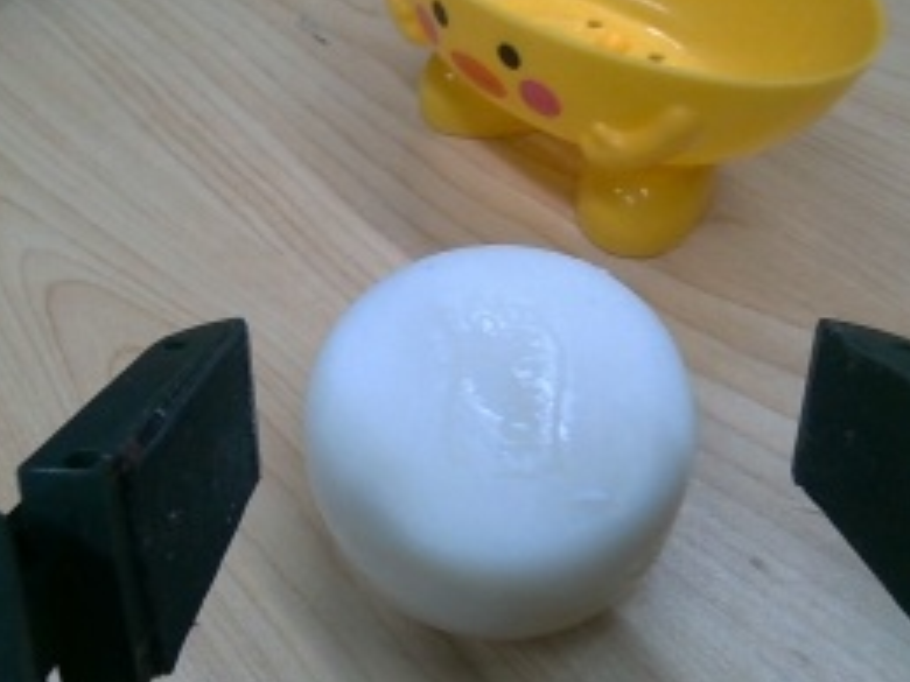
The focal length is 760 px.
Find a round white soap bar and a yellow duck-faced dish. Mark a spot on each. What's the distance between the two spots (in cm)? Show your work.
Round white soap bar: at (505, 435), depth: about 11.5 cm
Yellow duck-faced dish: at (635, 26), depth: about 19.7 cm
Difference across the image: about 10.4 cm
Depth difference = 19.7 - 11.5 = 8.2 cm
Straight-line distance = sqrt(difference across the image^2 + depth difference^2) = sqrt(10.4^2 + 8.2^2) = 13.2 cm
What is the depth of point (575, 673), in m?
0.129
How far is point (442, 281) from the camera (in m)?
0.133
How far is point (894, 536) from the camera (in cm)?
8.3
